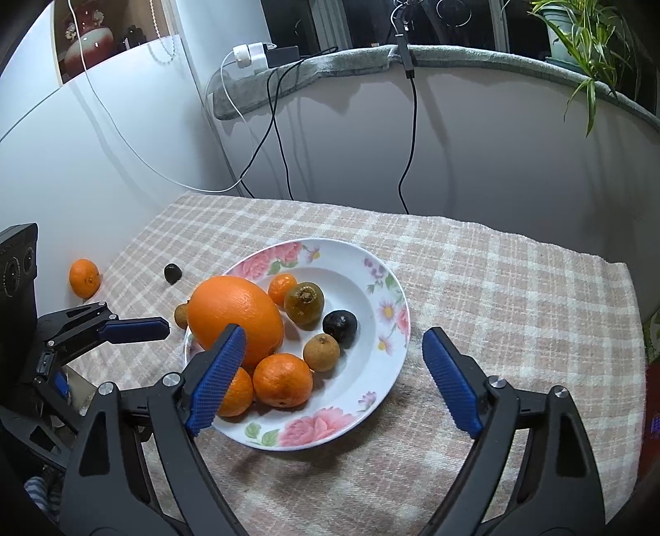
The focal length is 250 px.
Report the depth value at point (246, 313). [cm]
about 15.5cm

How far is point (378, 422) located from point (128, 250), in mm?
about 522mm

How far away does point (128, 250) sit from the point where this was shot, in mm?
about 389mm

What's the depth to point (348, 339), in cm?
about 18.0cm

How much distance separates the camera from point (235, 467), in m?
about 0.126m

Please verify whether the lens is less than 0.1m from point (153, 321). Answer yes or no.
no

